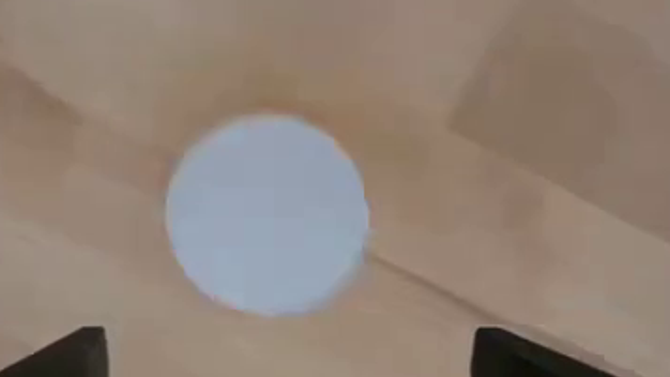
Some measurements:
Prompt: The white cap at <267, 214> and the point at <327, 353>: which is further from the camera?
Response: The point at <327, 353>

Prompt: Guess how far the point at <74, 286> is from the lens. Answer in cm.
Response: 20.1 cm

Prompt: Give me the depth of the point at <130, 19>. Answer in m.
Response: 0.185 m

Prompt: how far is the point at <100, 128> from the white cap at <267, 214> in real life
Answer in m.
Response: 0.089 m

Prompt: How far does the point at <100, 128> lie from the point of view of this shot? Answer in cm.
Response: 19.0 cm

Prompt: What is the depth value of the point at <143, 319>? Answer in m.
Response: 0.205 m

